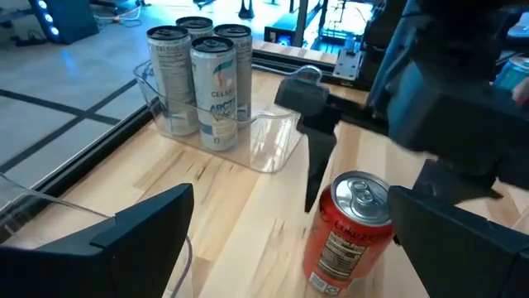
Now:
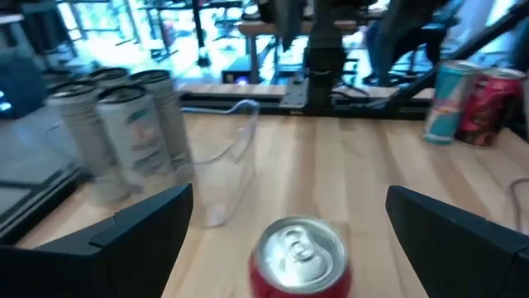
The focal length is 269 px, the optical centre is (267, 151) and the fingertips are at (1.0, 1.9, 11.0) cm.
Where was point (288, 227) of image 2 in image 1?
[353, 178]
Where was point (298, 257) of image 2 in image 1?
[362, 200]
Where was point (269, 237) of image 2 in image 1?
[339, 183]
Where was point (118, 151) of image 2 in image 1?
[200, 94]
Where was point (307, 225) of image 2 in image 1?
[368, 179]
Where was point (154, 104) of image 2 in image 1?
[236, 58]
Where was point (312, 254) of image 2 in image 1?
[372, 200]
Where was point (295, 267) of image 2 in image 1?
[360, 205]
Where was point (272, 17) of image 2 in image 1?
out of view
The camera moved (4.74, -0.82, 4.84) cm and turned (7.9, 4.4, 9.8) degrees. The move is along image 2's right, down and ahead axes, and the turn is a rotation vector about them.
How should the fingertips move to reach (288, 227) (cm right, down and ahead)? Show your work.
Match in image 1: (353, 178)
Lens distortion: small
Corrected for the turn = (353, 178) rotated by (-7.9, -4.4, -9.8) degrees = (339, 202)
Disparity in x = 339 - 288 = 51 px
Pixels from centre = 339 - 267 = 72 px
Depth = (focal length × move right - pixels from centre × move ahead) / disparity = (269 × 4.74 - 72 × 4.84) / 51 = (1275.06 - 348.48) / 51 = 926.58 / 51 = 18.2 cm
Right of the camera = (x - centre x) × depth / focal length = (288 - 267) × 18.2 / 269 = 1.4 cm
Down from the camera = (y - centre y) × depth / focal length = (227 - 151) × 18.2 / 269 = 5.1 cm
Offset = (right, down, depth) - fingertips = (1.4, 5.1, 18.2) - (1.0, 1.9, 11.0) = (0.4, 3.2, 7.2) cm
Would the fingertips close on that exact spot? no
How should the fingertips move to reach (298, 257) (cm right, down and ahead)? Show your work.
Match in image 1: (362, 200)
Lens distortion: small
Corrected for the turn = (362, 200) rotated by (-7.9, -4.4, -9.8) degrees = (352, 222)
Disparity in x = 352 - 298 = 54 px
Pixels from centre = 352 - 267 = 85 px
Depth = (focal length × move right - pixels from centre × move ahead) / disparity = (269 × 4.74 - 85 × 4.84) / 54 = (1275.06 - 411.4) / 54 = 863.66 / 54 = 16.0 cm
Right of the camera = (x - centre x) × depth / focal length = (298 - 267) × 16.0 / 269 = 1.8 cm
Down from the camera = (y - centre y) × depth / focal length = (257 - 151) × 16.0 / 269 = 6.3 cm
Offset = (right, down, depth) - fingertips = (1.8, 6.3, 16.0) - (1.0, 1.9, 11.0) = (0.8, 4.4, 5.0) cm
Would the fingertips close on that exact spot? no
